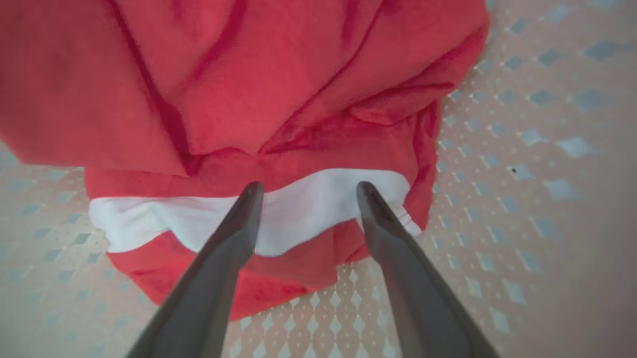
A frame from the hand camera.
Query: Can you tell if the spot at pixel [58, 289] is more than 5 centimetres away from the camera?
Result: Yes.
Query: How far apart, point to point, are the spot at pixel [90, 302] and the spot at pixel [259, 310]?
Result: ~8.9 centimetres.
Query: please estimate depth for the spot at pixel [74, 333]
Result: ~10.9 centimetres.
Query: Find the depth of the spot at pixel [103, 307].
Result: ~12.3 centimetres.
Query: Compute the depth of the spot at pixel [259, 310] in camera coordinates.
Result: ~13.7 centimetres.
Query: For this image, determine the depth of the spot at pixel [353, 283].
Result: ~13.8 centimetres.
